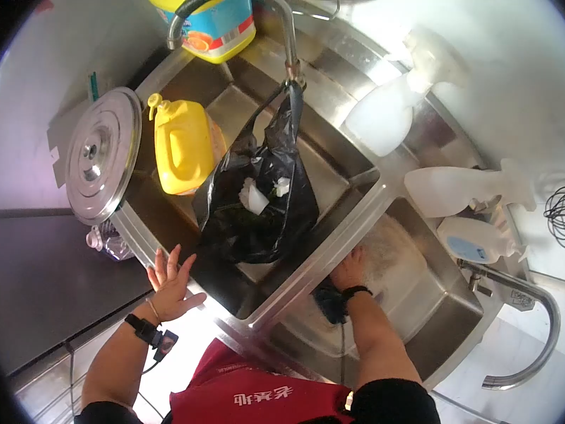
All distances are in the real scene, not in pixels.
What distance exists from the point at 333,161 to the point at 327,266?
1.031 ft

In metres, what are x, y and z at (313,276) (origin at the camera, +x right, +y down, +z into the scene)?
(0.056, 0.118, 0.386)

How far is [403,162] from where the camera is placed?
374 mm

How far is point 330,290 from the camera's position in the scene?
56.3 cm

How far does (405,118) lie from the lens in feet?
0.81

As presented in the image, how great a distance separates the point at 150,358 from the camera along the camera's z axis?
0.27m

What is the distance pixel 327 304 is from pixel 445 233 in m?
0.38

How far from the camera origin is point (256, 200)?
0.55 metres

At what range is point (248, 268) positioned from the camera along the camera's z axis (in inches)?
24.73

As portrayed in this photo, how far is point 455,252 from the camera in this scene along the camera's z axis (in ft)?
1.10

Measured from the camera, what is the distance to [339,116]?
0.38 metres

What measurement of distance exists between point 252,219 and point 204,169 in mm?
222

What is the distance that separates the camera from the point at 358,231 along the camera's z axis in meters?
0.38

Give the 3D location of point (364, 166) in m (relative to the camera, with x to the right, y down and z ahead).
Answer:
(0.226, -0.128, 0.561)

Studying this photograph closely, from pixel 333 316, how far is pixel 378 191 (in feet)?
1.31

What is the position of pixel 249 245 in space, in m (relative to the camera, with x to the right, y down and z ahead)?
(-0.083, 0.081, 0.528)
